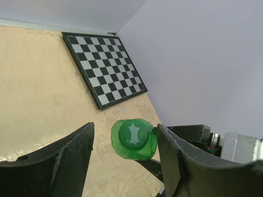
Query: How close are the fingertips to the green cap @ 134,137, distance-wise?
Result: 1.3 cm
